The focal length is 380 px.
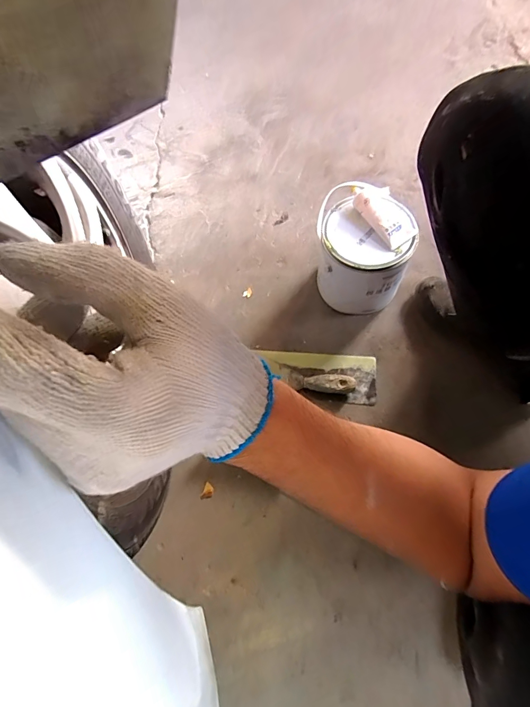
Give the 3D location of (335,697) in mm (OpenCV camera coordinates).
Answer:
(98, 476, 522)

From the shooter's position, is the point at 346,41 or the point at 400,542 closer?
the point at 400,542

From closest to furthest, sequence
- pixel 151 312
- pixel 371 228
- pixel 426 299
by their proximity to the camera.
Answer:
pixel 151 312
pixel 371 228
pixel 426 299

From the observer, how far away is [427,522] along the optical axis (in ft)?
0.78

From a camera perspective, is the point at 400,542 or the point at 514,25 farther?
the point at 514,25

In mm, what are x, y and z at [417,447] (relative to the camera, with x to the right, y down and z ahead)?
(115, 71, 285)

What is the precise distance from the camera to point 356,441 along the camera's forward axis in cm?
22.8

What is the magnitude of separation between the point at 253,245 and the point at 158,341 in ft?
2.36

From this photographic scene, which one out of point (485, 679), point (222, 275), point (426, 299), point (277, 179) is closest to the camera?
point (485, 679)

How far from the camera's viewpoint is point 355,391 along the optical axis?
68.1 cm

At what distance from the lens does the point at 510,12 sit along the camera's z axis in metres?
1.10

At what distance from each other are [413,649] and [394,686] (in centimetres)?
5.3

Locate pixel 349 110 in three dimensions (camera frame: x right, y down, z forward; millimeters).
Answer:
(213, -613, 953)

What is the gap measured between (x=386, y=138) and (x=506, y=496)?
3.125 feet

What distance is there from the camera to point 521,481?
0.23 metres

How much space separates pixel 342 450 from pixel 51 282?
0.17 metres

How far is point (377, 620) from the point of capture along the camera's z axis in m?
0.55

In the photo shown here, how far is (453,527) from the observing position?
0.24 meters

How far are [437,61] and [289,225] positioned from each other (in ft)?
2.24

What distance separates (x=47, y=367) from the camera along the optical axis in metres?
0.10

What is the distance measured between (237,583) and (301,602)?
101 mm

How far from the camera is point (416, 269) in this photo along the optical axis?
77.4 cm

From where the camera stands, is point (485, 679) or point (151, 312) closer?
point (151, 312)
